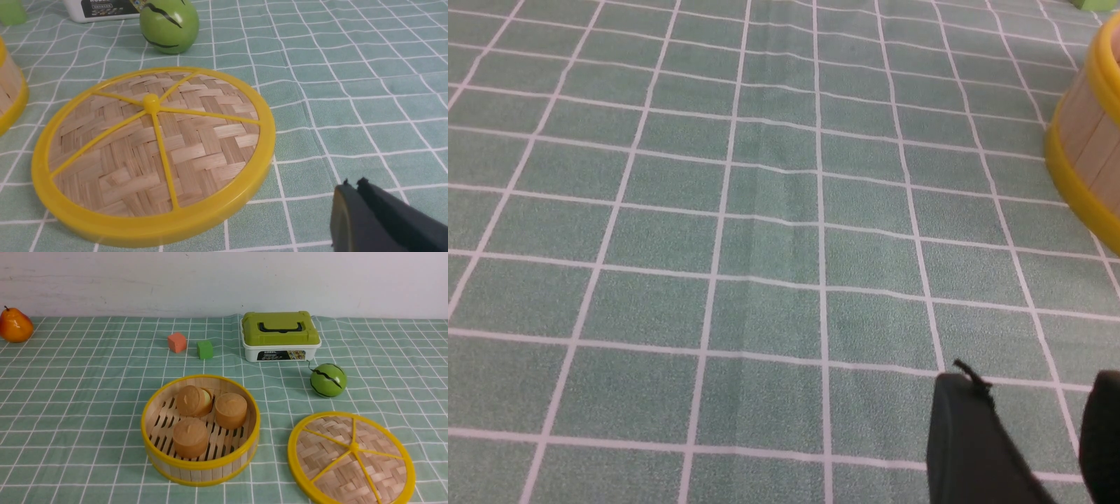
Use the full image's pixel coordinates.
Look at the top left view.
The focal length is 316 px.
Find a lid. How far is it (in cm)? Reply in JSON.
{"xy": [153, 154], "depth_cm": 25.9}
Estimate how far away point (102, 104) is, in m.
0.314
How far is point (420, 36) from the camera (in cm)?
42.5
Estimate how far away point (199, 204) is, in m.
0.232
